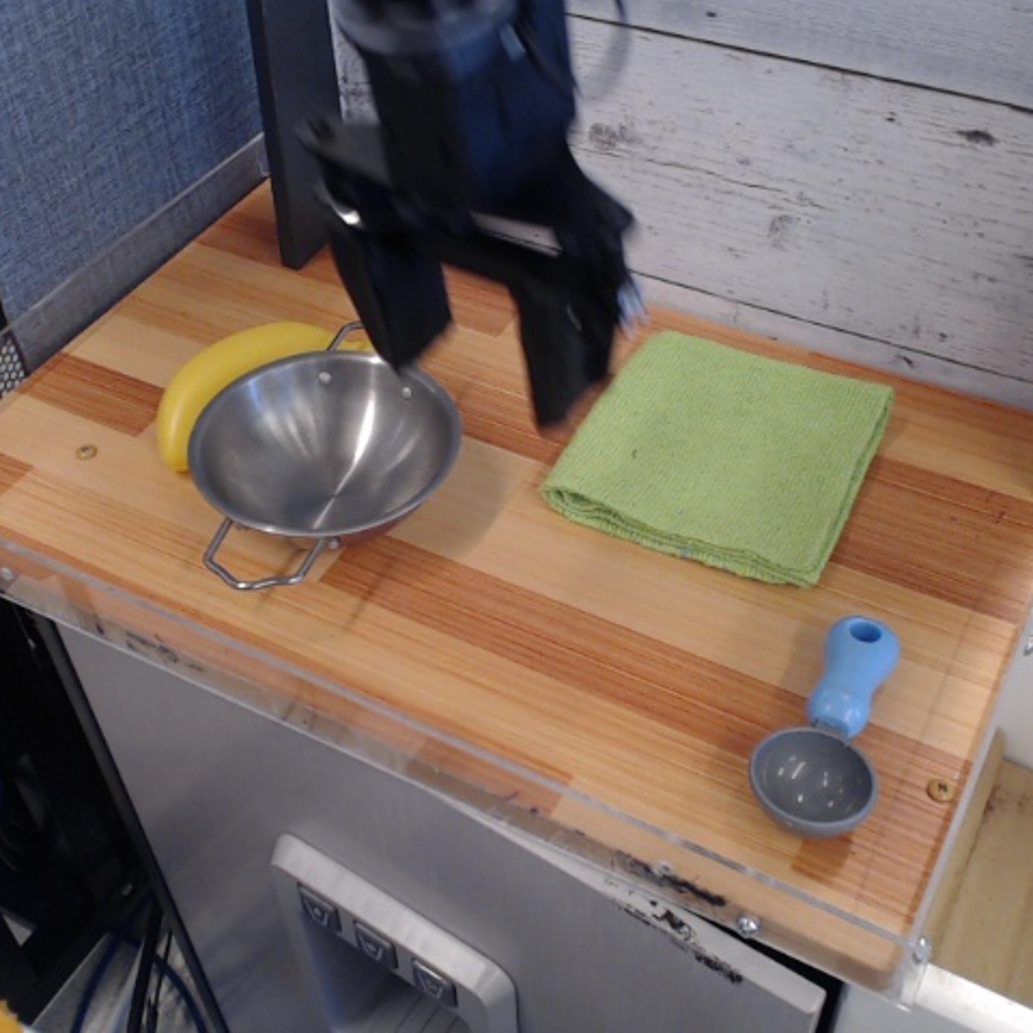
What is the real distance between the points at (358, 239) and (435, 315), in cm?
4.4
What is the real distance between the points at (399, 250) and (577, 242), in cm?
6.0
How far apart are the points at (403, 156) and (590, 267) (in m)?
0.05
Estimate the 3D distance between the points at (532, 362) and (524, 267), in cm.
2.4
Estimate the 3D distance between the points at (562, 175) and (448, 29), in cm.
5.0
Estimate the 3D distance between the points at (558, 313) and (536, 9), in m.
0.07
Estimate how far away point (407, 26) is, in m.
0.28
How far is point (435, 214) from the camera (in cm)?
31.9
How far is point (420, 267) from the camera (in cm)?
37.1
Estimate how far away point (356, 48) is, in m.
0.29
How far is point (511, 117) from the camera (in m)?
0.31
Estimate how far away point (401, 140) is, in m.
0.31
